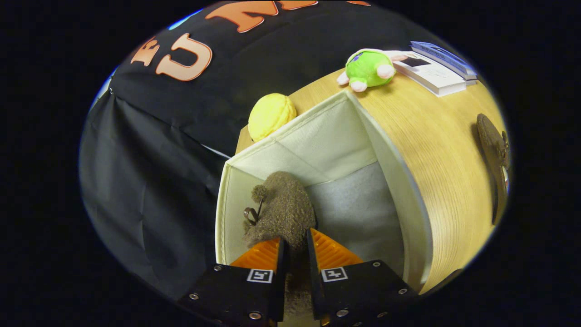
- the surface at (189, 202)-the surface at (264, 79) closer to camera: surface at (264, 79)
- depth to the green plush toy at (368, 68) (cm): 21.7
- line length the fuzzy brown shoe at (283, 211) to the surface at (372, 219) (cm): 16.4
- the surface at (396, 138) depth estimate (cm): 23.4
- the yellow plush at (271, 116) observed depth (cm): 35.0
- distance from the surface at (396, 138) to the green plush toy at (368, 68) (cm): 18.7
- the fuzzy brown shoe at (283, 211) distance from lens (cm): 14.8
